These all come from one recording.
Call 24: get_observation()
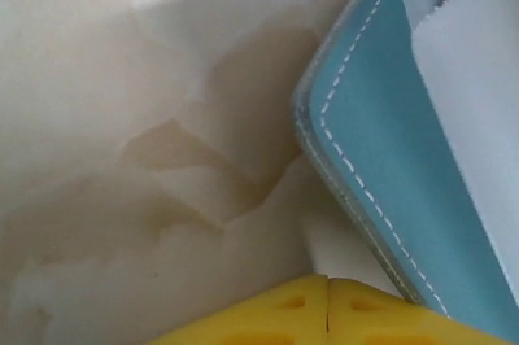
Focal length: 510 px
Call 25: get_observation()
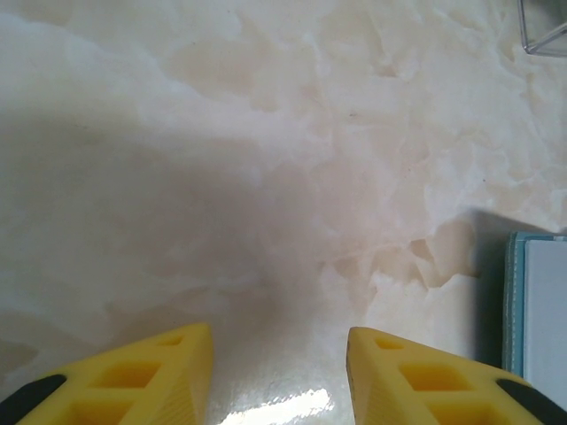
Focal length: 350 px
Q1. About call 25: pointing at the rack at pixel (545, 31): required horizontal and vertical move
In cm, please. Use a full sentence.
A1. The sideways and vertical offset from the gripper's axis to the rack at pixel (545, 31) is 14 cm right and 8 cm up.

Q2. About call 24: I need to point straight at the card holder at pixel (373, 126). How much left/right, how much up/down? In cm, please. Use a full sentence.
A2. In the plane normal to the approach direction, the tool must move to align with the card holder at pixel (373, 126) by 1 cm right and 4 cm up.

